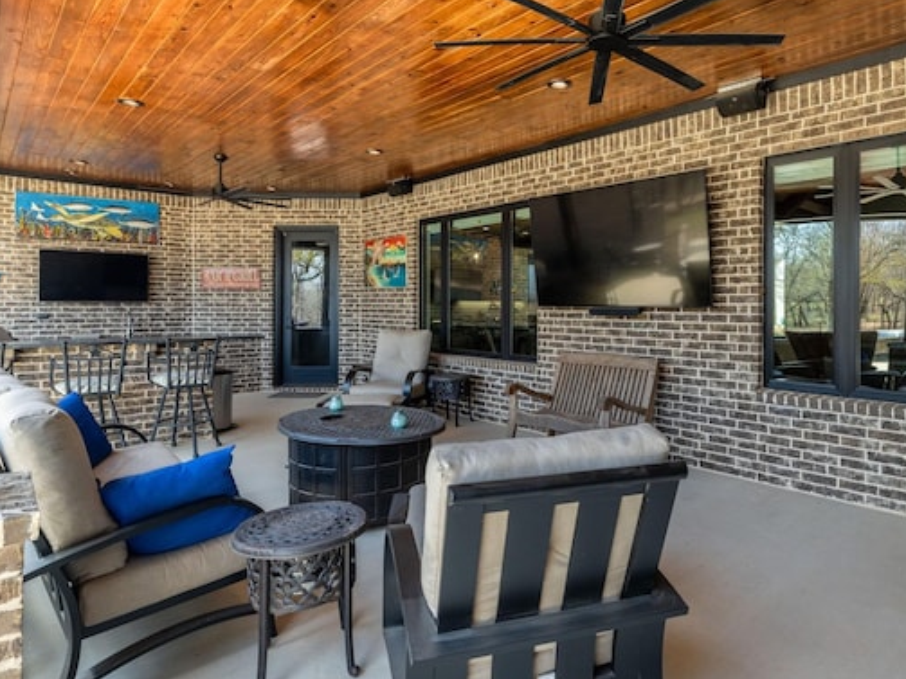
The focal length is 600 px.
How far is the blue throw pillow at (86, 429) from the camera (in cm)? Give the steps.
Edge pixels: (66, 393), (105, 460)
True size ≈ 38.2 cm
Size in the image = √((105 − 66)² + (460 − 393)²) = 78 px
Depth = focal length × true size / size in the image = 600 × 38.2 / 78 = 293.8 cm
